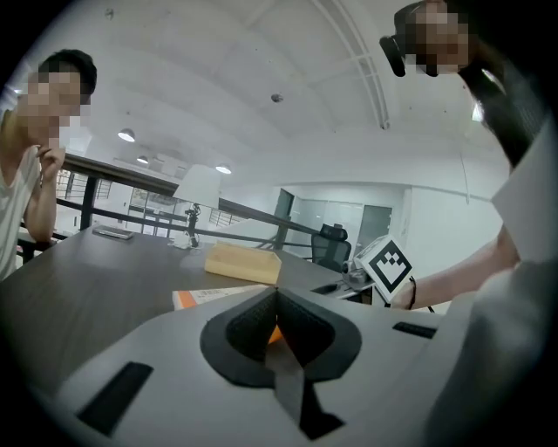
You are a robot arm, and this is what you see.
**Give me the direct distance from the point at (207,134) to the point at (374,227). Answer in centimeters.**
I'd say 593.7cm.

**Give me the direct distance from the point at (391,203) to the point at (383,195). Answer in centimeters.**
I'd say 32.5cm.

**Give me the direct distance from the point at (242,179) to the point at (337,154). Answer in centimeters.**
I'd say 359.4cm.

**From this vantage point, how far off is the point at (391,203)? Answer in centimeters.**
The camera is 304.2cm from the point at (391,203).

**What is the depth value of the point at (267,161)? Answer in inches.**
160.5in or so.

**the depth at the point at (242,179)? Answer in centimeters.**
About 492.8cm.

